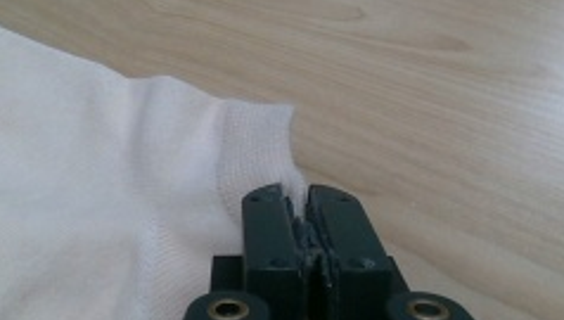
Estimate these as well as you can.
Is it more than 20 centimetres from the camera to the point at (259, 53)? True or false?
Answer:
true
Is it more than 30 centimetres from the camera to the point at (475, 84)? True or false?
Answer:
false
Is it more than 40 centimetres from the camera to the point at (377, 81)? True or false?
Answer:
false
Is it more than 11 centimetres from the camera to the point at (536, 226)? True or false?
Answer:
true
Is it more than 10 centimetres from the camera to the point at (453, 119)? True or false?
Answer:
true
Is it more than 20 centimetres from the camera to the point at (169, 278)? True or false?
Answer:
false
